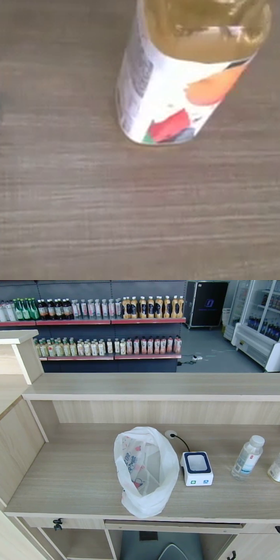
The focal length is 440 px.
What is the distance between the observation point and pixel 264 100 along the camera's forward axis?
36.5cm

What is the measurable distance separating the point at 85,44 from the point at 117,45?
26mm

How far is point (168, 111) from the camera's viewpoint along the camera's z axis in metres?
0.268

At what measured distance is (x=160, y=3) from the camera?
0.209m

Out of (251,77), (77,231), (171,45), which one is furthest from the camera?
(251,77)

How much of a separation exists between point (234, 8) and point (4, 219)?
19.7 cm

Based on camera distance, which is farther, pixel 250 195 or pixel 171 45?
pixel 250 195

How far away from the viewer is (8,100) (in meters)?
0.326

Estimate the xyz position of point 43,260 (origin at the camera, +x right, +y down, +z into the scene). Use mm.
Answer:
(-64, 80, 287)

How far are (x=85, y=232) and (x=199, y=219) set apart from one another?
0.269 feet

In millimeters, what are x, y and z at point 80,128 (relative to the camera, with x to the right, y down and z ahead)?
(-44, -8, 327)

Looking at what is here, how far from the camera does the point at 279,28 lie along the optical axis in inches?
15.67

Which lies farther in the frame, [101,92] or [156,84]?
[101,92]

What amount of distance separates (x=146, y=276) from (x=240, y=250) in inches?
2.81

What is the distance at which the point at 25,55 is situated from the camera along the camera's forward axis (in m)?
0.343

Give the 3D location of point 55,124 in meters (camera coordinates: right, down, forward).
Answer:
(-0.062, -0.011, 0.325)

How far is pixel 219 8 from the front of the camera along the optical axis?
0.655 feet

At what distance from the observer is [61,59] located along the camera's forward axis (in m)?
0.347

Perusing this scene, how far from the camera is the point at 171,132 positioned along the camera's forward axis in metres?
0.299

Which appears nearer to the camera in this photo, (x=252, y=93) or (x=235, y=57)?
(x=235, y=57)

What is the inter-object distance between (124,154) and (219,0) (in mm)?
154

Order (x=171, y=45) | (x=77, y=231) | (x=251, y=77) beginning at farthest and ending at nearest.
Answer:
(x=251, y=77)
(x=77, y=231)
(x=171, y=45)

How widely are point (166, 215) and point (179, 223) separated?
0.011 m
